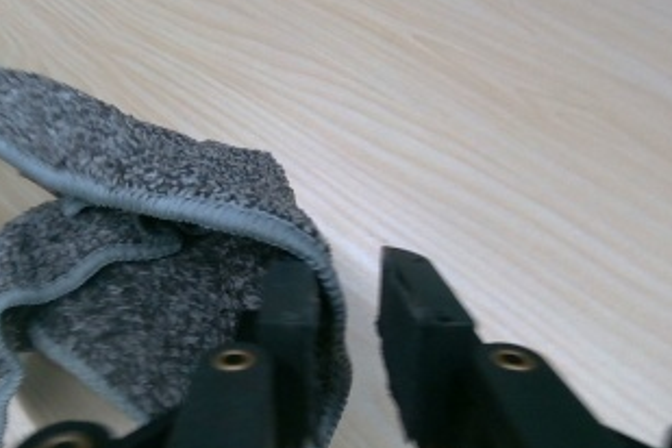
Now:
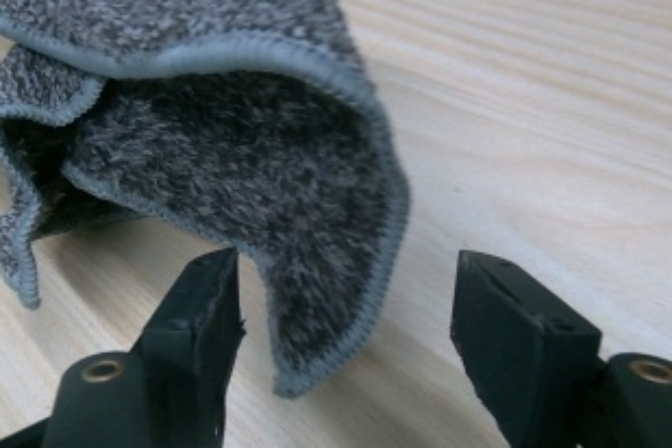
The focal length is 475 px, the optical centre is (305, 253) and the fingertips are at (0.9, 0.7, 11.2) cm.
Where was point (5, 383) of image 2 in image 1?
out of view
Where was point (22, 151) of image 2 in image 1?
[9, 326]
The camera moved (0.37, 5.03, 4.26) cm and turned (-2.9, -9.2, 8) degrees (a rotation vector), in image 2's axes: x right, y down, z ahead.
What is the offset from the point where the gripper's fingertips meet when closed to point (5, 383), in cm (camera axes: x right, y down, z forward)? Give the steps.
Same point in image 1: out of view, so can't triangulate
Depth ≈ 14.9 cm
Right of the camera = (x - centre x) · depth / focal length = (5 - 305) · 14.9 / 475 = -9.4 cm
Down from the camera = (y - centre y) · depth / focal length = (383 - 253) · 14.9 / 475 = 4.1 cm
Offset = (right, down, depth) - fingertips = (-9.4, 4.1, 14.9) - (0.9, 0.7, 11.2) = (-10.3, 3.4, 3.7) cm
Would the fingertips close on that exact spot? no
